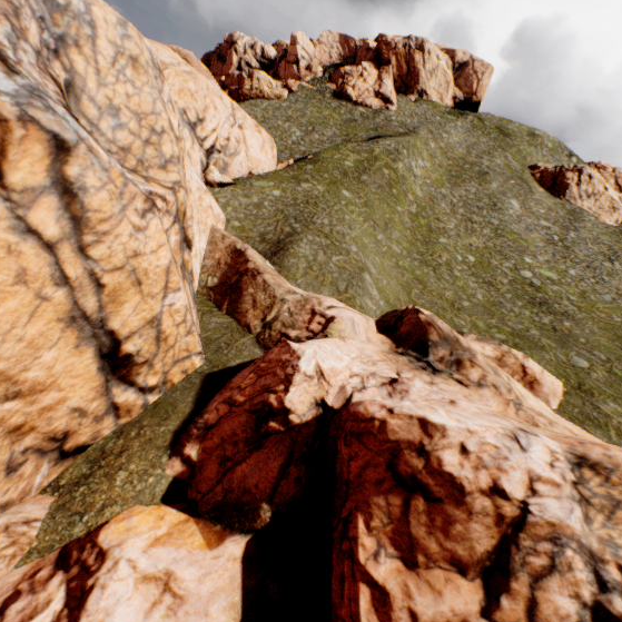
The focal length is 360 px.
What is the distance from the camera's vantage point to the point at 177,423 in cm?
1526

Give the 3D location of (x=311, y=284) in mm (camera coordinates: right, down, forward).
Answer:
(34, -1786, 24034)

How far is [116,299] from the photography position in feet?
40.7

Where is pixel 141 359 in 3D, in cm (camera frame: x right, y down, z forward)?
(-681, 199, 1467)

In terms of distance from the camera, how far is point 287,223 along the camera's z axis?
28.6m

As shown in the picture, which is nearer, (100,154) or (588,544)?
(588,544)

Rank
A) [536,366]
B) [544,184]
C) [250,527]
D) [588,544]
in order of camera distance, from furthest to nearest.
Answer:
[544,184], [536,366], [250,527], [588,544]

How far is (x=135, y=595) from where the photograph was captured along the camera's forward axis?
965 cm

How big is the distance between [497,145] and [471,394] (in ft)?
220

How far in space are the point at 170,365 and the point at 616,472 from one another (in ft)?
55.8

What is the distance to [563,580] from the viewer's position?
326 inches

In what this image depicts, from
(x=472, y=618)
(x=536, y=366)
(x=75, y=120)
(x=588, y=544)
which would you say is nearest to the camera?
(x=472, y=618)

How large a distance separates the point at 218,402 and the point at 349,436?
21.8 feet

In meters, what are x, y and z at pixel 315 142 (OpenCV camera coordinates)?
(0.78, -26.08, 55.75)

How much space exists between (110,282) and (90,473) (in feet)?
23.5

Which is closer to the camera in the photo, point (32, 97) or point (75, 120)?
point (32, 97)

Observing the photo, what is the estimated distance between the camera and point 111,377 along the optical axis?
13.6 metres

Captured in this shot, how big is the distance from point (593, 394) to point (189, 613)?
82.7 feet

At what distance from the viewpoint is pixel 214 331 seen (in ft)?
67.1

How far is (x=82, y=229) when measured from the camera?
35.1 feet

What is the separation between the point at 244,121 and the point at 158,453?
104 feet

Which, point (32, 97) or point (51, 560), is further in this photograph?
point (51, 560)

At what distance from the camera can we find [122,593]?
31.6 ft
